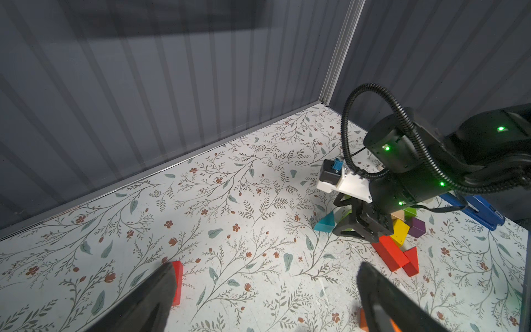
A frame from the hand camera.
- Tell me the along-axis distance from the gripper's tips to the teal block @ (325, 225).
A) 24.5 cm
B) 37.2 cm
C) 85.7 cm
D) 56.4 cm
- A
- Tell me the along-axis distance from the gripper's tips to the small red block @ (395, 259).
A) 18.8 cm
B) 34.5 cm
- A
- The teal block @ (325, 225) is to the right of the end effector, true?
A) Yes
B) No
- A
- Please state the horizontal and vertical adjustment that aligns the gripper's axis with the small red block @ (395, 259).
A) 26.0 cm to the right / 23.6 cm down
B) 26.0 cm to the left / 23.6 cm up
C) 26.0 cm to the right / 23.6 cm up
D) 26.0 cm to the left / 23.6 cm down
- A
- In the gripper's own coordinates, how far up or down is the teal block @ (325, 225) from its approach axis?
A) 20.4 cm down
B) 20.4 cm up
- A
